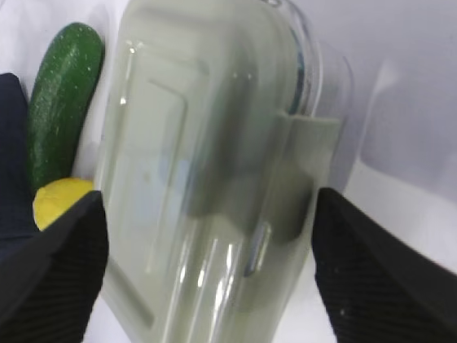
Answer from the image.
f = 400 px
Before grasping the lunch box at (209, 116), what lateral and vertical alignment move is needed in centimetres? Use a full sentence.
Move 0.1 centimeters right and 3.0 centimeters up to align with the lunch box.
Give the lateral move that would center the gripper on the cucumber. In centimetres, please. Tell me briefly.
It comes to 10.7 centimeters left.
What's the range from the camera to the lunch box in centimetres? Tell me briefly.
About 11.5 centimeters from the camera.
